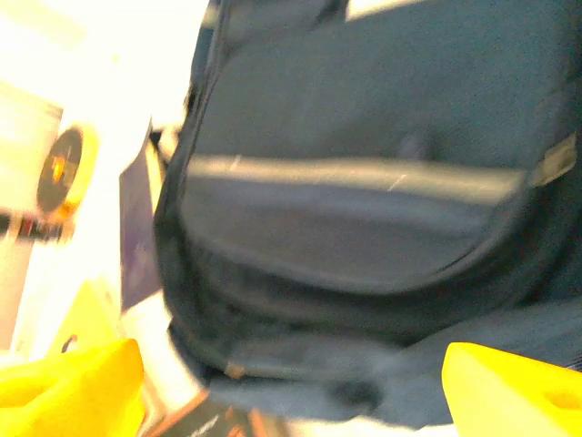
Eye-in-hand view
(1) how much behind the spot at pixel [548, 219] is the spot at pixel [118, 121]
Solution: 38.3 cm
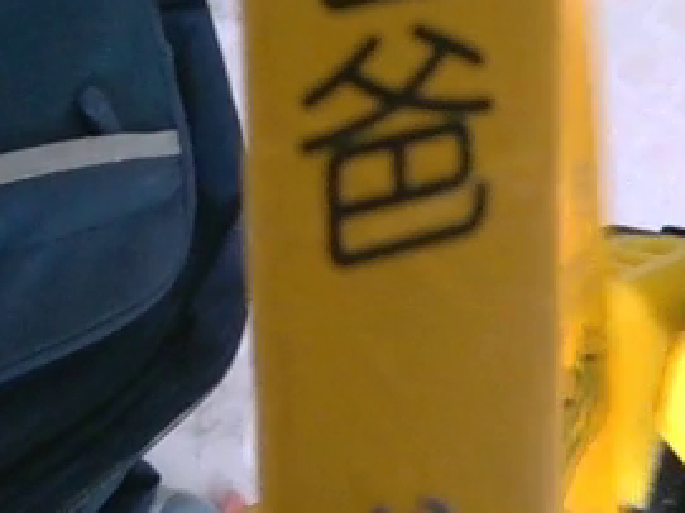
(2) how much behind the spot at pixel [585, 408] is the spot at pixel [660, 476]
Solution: 3.0 cm
